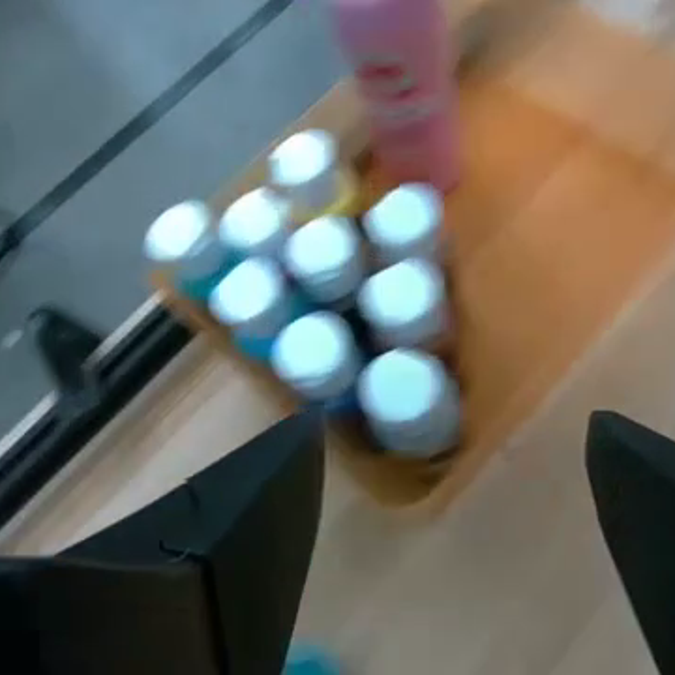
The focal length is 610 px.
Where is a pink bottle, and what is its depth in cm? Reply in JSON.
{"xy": [392, 30], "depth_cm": 25.2}
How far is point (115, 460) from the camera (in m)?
0.331
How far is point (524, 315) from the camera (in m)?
0.322
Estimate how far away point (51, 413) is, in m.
0.328
